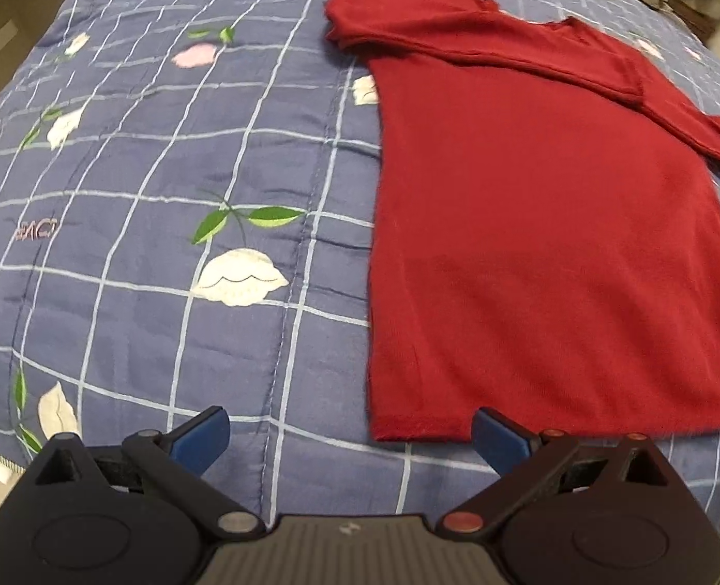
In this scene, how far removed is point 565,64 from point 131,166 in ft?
1.472

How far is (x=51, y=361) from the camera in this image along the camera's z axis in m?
0.200

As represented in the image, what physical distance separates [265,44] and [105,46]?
25.3 cm

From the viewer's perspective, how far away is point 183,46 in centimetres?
33.3

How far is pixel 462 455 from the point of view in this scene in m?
0.198

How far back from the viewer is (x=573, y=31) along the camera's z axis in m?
0.388

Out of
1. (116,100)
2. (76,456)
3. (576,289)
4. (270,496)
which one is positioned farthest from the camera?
(116,100)

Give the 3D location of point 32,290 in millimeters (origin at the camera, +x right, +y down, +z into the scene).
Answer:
(-251, -7, 215)

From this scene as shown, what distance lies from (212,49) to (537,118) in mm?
331

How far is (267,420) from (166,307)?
0.094 meters

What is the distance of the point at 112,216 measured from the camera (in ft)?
0.789

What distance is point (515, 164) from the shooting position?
26.5 centimetres

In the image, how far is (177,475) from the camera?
7.0cm

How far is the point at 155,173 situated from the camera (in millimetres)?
258

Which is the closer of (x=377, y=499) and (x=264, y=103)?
(x=377, y=499)

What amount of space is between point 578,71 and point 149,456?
48.7cm

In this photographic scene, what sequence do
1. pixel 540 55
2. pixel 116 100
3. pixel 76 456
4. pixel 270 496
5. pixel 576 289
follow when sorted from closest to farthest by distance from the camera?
pixel 76 456 → pixel 270 496 → pixel 576 289 → pixel 116 100 → pixel 540 55

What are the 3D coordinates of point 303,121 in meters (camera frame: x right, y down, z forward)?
(-0.044, -0.137, 0.282)

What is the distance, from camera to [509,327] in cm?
21.6

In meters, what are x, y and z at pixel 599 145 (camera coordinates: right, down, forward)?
(0.223, -0.141, 0.289)

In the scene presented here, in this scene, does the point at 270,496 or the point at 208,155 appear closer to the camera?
the point at 270,496

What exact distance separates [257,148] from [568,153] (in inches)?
10.01

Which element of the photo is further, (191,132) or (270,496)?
(191,132)
